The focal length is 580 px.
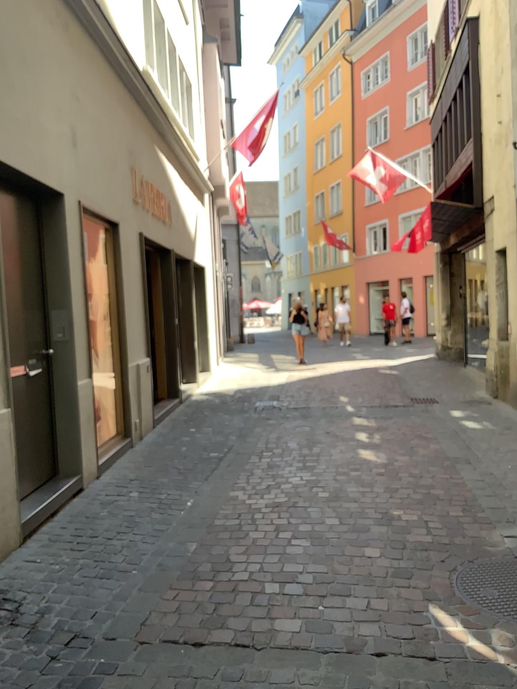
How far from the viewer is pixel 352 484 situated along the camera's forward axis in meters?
4.50

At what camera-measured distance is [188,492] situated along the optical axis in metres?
4.49

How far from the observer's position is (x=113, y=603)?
2.83m

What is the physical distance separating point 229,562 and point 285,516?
2.44ft

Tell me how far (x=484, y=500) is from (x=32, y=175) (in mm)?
3810

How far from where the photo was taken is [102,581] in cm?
306

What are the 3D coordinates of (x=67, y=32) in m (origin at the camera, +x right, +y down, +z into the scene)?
(-1.56, -2.52, 4.73)

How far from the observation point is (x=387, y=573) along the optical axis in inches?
118

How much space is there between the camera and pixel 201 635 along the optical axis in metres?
2.51

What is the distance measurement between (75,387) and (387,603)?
9.57 ft

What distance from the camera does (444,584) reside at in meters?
2.89

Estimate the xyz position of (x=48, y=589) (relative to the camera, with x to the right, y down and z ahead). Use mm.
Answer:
(-1077, 1260, 2973)

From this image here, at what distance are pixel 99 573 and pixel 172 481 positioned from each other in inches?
64.6

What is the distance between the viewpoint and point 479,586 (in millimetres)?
2871

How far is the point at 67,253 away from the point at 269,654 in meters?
3.24

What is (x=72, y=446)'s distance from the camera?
4.60m

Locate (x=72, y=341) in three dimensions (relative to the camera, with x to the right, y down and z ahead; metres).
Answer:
(-1.46, -0.01, 4.55)
